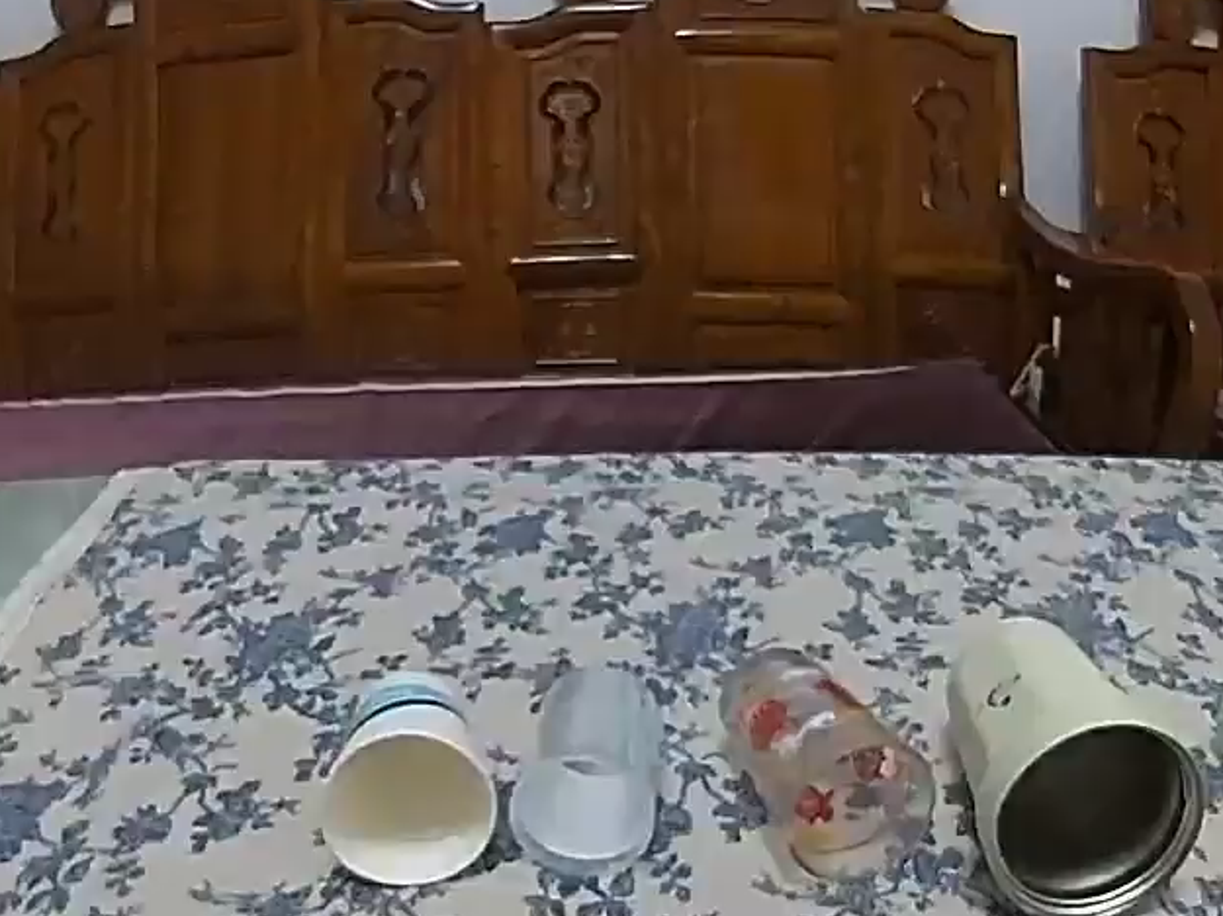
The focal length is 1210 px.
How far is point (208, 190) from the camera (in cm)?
147.4
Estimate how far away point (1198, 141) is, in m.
1.44
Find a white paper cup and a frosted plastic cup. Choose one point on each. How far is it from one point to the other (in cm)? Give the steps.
White paper cup: at (413, 791), depth ~ 47.4 cm
Frosted plastic cup: at (588, 799), depth ~ 47.9 cm
Offset across the image ~ 7.0 cm
Depth offset = 47.9 - 47.4 = 0.5 cm
Distance = sqrt(offset across the image**2 + depth offset**2) = sqrt(7.0**2 + 0.5**2) = 7.0 cm
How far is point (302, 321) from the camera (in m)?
1.52
